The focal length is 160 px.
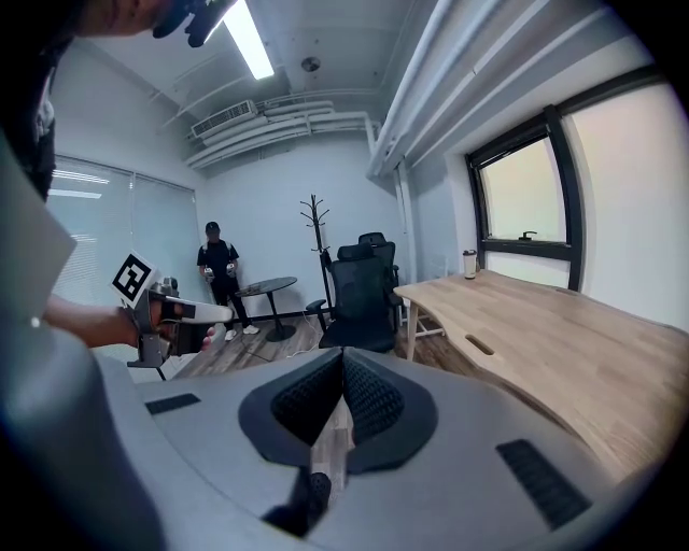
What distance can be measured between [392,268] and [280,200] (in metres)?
1.823

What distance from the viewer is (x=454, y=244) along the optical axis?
1330 mm

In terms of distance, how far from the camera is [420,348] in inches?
55.72

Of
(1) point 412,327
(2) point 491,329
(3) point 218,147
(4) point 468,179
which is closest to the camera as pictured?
(2) point 491,329

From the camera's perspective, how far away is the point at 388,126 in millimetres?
1044

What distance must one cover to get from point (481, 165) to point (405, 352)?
1845 millimetres

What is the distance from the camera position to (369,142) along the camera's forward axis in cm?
167.8

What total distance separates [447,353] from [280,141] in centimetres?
342.2

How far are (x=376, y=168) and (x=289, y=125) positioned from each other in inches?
49.47

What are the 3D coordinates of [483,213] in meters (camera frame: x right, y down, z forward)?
(1.230, -0.510, 1.167)

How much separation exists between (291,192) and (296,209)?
0.897 feet

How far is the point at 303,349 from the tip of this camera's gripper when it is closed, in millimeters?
1830

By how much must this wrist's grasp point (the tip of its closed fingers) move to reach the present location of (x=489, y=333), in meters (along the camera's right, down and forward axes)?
(0.472, 0.153, 0.306)

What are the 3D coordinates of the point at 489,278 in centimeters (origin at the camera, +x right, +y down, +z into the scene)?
(91.2, 5.2, 85.0)

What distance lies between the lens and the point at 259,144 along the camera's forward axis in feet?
5.823

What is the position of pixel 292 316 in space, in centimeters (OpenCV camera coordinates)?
(-89.2, 76.2, 251.8)

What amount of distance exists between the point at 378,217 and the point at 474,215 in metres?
1.245

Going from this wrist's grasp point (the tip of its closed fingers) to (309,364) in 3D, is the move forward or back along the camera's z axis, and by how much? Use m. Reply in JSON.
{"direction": "back", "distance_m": 0.026}

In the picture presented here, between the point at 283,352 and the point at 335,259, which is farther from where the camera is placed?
the point at 335,259

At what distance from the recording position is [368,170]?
1955mm

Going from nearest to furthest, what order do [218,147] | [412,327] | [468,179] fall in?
[412,327] → [468,179] → [218,147]

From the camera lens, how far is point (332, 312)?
235.7 cm

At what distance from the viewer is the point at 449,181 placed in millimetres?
1202

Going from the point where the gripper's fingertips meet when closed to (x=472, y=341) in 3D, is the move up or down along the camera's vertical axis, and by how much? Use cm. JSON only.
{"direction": "down", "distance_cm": 16.9}

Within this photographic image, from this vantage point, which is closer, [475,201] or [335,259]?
[475,201]

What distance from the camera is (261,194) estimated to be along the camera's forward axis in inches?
84.30
